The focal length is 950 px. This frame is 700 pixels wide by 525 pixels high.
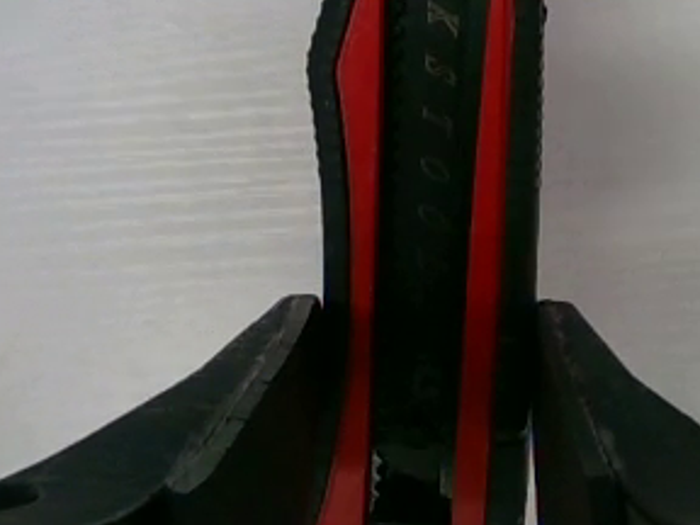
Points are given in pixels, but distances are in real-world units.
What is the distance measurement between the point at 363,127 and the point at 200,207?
0.287ft

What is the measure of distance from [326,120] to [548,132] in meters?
0.08

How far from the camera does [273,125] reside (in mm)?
200

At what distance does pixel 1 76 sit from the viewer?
20.4 centimetres

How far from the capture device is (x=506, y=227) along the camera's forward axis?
0.414 ft

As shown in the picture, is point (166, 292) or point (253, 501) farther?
point (166, 292)

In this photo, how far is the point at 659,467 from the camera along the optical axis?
8.0cm

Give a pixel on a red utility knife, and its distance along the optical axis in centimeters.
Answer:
(431,222), 13.0 centimeters

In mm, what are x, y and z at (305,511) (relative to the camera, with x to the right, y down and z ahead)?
(-6, 34, 134)

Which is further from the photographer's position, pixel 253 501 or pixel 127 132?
pixel 127 132

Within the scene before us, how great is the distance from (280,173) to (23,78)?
0.06 meters

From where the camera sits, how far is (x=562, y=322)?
5.07 inches

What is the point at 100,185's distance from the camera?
208 mm

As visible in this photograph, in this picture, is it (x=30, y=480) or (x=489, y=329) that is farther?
(x=489, y=329)

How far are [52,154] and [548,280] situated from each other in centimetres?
10.9

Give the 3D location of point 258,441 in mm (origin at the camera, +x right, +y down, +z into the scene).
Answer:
(-9, 19, 105)

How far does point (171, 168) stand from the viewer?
0.672ft

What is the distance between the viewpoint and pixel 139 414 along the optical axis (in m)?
0.10
